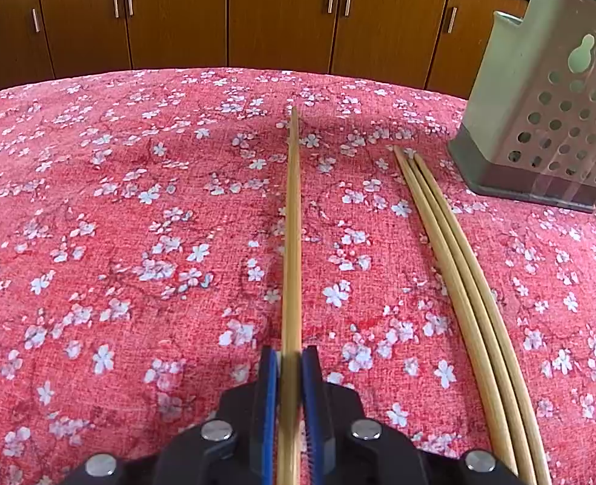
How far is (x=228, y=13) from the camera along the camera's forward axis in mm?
1068

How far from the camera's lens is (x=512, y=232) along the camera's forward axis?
183 mm

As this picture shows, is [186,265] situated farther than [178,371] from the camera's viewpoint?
Yes

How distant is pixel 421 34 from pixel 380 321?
1299 millimetres

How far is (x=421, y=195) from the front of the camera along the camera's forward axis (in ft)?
0.61

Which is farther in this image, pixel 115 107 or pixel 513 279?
pixel 115 107

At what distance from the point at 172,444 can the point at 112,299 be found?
0.08 m

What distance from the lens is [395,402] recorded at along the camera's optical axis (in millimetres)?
116

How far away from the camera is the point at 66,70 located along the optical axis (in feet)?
3.79

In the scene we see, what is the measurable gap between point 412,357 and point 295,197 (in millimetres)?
89

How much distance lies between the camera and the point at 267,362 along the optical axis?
104mm

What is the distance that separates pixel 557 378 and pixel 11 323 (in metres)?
0.23

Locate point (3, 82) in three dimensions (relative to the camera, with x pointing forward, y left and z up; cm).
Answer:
(113.9, 126.8, 73.4)

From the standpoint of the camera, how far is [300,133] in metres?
0.22

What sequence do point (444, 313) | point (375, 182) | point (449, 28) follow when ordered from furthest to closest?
point (449, 28) > point (375, 182) > point (444, 313)

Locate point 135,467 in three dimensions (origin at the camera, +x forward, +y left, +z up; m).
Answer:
(0.065, 0.035, -0.048)

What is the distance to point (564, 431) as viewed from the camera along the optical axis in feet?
0.35

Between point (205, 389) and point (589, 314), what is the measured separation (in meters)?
0.19

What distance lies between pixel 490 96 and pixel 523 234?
3.16 inches

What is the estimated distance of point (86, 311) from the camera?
0.12m

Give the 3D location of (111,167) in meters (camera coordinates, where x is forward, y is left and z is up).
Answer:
(0.184, 0.102, 0.043)

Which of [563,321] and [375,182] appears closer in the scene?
[563,321]

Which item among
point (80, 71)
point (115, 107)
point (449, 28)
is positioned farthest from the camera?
point (80, 71)
